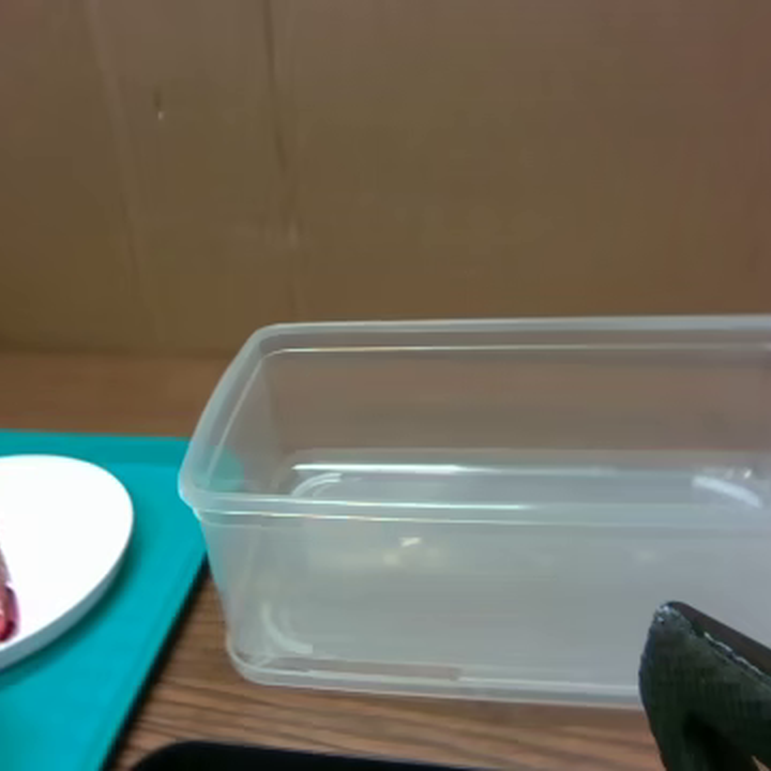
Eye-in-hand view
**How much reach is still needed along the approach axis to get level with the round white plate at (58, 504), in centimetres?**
29.1 centimetres.

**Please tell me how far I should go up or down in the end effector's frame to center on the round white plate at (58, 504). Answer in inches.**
Move 7.0 inches down.

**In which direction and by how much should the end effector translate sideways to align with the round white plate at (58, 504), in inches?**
Estimate: 6.2 inches left.

